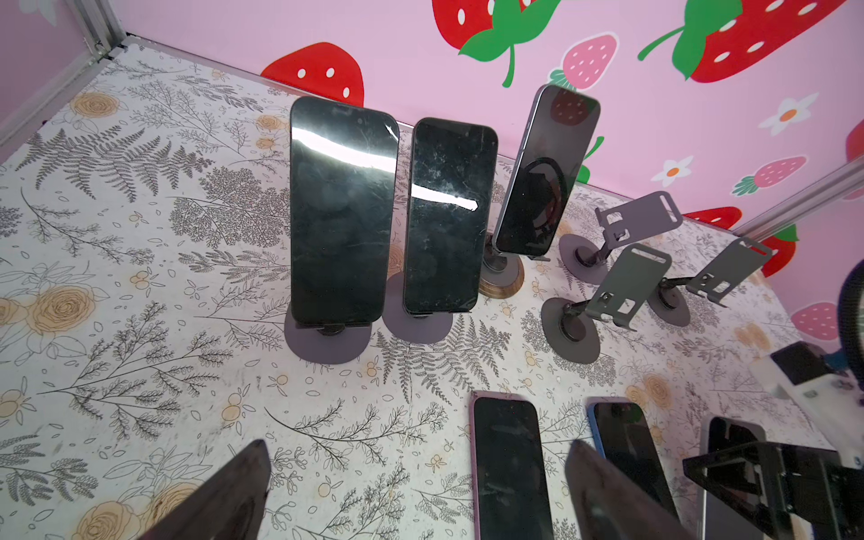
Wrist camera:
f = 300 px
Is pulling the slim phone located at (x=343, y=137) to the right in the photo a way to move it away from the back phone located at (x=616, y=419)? No
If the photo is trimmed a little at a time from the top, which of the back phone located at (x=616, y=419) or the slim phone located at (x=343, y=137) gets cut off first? The slim phone
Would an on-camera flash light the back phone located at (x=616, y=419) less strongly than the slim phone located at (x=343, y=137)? Yes
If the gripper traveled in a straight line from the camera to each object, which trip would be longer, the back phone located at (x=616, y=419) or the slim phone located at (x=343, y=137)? The back phone
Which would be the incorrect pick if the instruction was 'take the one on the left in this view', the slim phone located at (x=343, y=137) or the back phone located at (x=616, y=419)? The back phone
